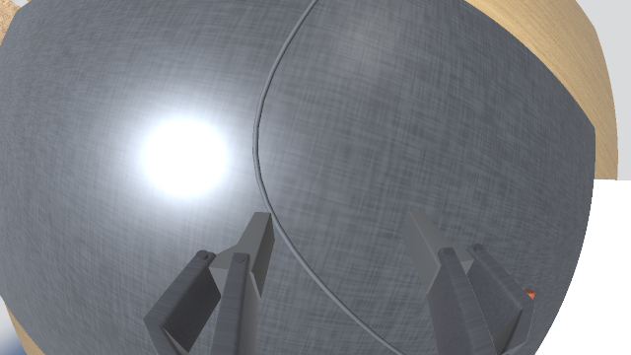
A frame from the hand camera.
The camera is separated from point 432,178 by 13 cm.
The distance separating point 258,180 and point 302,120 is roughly 4 cm.
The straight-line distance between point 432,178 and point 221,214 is 13 cm.
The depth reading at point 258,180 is 12 cm.
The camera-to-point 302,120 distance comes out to 12 cm.
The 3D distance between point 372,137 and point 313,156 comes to 3 cm.
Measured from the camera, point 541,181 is 14 cm away.
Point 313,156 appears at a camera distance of 12 cm.
